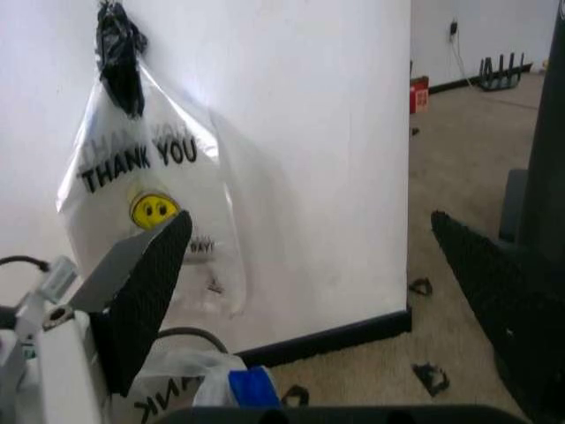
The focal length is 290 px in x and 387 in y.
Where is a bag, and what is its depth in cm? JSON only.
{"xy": [144, 163], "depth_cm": 52.5}
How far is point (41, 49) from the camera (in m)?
0.474
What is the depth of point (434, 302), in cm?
78.7
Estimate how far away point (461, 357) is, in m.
0.649
